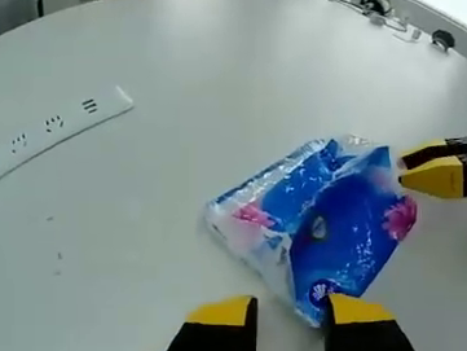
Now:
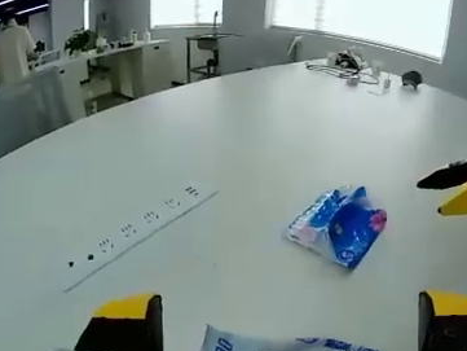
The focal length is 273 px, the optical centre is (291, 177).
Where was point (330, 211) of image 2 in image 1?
[313, 184]
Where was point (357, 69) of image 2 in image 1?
[383, 13]
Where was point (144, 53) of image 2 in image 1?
out of view
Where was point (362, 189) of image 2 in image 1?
[385, 152]
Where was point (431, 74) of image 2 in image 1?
[462, 43]
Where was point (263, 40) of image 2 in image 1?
out of view
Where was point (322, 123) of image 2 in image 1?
[331, 47]
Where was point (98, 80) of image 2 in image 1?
out of view
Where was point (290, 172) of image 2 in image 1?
[260, 97]
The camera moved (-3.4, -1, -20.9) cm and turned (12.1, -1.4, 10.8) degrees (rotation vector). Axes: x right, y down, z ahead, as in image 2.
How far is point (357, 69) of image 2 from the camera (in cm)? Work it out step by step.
Match in image 1: (383, 13)
Lens distortion: too large to triangulate
Depth by eye ≈ 158.6 cm
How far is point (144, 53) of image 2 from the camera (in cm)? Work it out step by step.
Match in image 1: out of view, so can't triangulate
Depth by eye ≈ 262.2 cm
